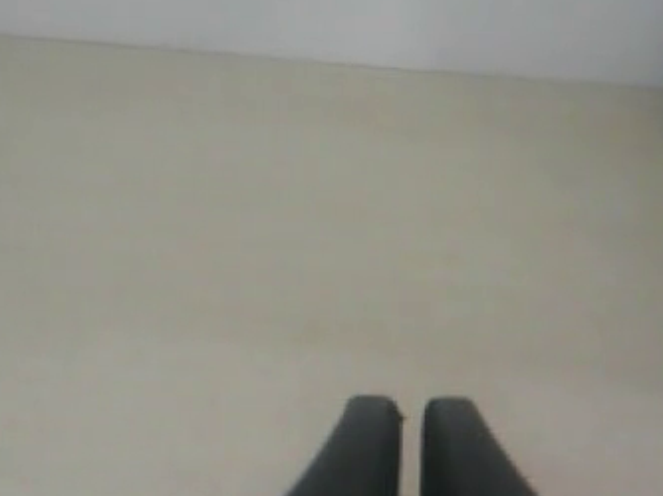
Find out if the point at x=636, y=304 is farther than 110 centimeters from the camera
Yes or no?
No
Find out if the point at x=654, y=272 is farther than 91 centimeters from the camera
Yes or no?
No
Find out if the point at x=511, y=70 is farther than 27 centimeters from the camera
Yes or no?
Yes
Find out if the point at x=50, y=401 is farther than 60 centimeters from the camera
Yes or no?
No
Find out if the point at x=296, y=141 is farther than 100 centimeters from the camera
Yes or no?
No
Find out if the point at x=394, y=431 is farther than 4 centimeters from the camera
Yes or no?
Yes
